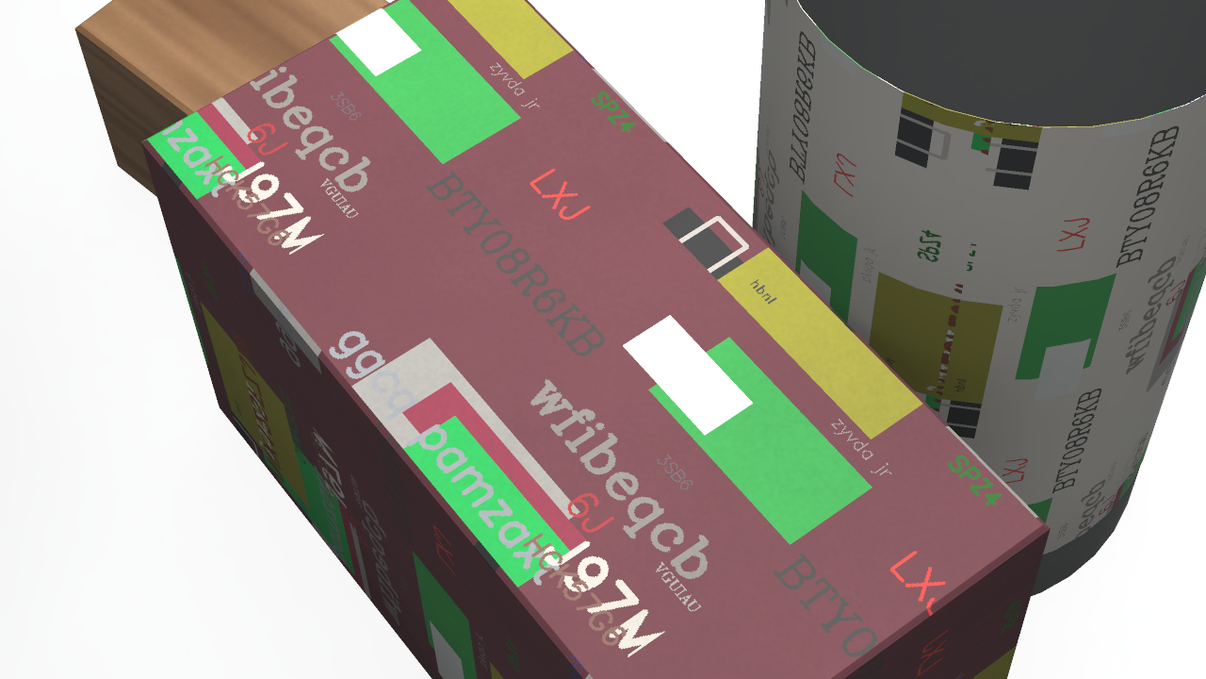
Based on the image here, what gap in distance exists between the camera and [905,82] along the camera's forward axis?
287 mm

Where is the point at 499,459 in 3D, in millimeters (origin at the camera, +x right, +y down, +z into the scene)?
(-14, 17, 320)

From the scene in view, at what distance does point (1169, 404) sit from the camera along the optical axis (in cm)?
41.4

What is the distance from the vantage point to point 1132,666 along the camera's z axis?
1.267 ft

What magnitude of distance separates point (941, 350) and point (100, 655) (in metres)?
0.155

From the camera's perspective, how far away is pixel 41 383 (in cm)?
42.1

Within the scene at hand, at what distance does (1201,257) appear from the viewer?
330 mm

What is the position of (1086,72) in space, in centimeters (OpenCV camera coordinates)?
(5.7, -3.2, 27.6)

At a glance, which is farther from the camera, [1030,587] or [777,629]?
[1030,587]

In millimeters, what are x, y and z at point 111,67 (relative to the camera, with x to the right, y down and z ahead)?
(-87, -48, 414)

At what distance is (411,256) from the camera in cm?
34.0

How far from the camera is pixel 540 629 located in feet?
1.010

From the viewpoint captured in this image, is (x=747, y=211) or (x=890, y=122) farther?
(x=747, y=211)

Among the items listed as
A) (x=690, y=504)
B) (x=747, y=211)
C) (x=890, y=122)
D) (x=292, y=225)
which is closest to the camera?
(x=890, y=122)

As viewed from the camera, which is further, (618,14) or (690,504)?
(618,14)

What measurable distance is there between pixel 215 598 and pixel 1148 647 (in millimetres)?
157

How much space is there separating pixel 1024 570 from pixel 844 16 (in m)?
0.083

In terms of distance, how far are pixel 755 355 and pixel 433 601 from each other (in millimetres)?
65

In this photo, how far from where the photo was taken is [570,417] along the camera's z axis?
0.324 metres

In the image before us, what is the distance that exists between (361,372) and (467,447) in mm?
20

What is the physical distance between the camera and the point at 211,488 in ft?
1.340

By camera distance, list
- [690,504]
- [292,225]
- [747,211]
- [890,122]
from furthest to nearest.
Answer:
[747,211] → [292,225] → [690,504] → [890,122]

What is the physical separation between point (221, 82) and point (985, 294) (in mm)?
154
